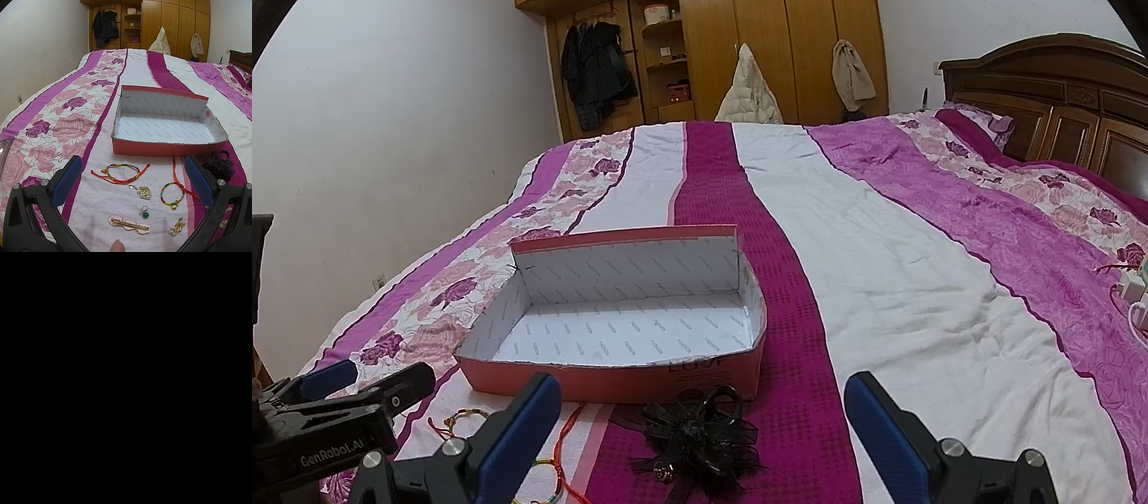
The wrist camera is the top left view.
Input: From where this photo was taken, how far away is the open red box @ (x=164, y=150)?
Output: About 22.0 cm.
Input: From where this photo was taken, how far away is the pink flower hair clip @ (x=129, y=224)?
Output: About 13.1 cm.
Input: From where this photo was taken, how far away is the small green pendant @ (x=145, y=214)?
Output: About 14.6 cm.
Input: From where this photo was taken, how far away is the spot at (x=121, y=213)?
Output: About 15.0 cm.
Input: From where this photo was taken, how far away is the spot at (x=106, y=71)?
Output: About 76.8 cm.
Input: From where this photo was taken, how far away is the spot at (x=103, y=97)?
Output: About 42.2 cm.
